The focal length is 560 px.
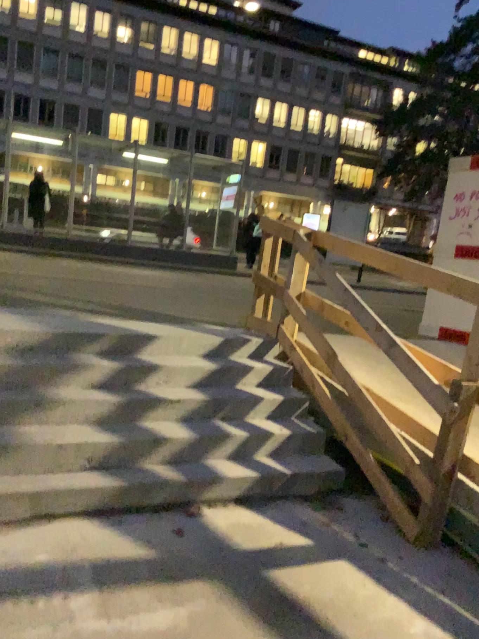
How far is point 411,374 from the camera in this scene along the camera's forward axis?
10.8 ft

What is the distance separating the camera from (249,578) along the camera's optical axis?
111 inches

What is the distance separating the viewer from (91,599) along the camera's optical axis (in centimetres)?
252

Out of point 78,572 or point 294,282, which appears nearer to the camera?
point 78,572

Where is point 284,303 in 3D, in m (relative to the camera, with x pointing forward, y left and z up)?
(4.76, -0.38, 0.14)

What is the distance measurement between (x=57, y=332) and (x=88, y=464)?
118 cm

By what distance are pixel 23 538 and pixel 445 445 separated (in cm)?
230

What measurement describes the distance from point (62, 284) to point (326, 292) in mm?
2208

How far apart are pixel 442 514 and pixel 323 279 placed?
183 centimetres

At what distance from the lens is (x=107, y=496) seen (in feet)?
10.5

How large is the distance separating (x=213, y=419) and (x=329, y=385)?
3.12ft

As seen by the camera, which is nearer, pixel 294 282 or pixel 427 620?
pixel 427 620

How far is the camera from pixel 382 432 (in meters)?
3.70

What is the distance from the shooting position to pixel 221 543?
309 centimetres

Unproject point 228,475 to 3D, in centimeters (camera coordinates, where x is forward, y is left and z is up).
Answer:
(359, 7, -99)

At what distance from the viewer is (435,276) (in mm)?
3406

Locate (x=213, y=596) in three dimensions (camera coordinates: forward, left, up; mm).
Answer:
(2641, 124, -1302)

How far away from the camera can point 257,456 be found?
149 inches

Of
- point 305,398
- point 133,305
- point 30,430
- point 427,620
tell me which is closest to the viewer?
point 427,620

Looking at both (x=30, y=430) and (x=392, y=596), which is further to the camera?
(x=30, y=430)

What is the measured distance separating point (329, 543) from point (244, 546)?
0.50 meters

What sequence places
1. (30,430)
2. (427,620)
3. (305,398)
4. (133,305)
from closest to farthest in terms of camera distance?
(427,620)
(30,430)
(305,398)
(133,305)

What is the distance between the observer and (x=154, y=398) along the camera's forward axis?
13.1ft
